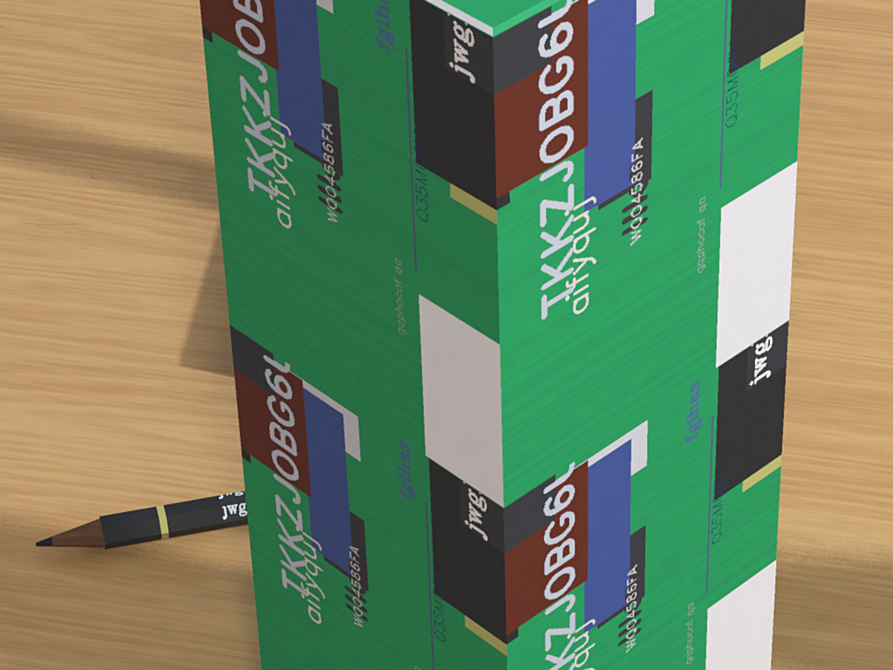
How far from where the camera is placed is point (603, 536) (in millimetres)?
544

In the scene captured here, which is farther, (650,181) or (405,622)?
(405,622)

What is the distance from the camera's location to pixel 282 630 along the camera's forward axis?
1.969ft

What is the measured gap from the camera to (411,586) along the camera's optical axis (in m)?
0.55

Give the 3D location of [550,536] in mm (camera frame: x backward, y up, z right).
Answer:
(-532, -36, 18)

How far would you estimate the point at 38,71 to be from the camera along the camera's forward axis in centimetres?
86.1

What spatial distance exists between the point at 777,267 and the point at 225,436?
0.22 m

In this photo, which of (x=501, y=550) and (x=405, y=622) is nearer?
(x=501, y=550)

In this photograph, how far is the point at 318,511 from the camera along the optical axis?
0.57m

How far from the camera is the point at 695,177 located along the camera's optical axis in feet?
1.69

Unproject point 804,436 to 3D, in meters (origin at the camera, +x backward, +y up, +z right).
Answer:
(-0.725, -0.024, 0.086)

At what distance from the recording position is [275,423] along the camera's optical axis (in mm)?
564

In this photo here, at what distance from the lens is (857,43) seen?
861mm

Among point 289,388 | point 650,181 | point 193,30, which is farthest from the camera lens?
point 193,30

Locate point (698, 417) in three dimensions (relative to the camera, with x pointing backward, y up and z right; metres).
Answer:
(-0.549, -0.015, 0.046)

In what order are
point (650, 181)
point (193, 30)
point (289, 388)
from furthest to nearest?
point (193, 30) → point (289, 388) → point (650, 181)

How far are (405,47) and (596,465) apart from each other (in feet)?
0.31

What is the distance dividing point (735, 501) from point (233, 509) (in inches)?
6.55

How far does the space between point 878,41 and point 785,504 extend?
203 mm

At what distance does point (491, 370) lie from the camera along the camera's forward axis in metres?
0.50

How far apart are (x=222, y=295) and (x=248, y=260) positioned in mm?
233

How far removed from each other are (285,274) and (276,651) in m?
0.10
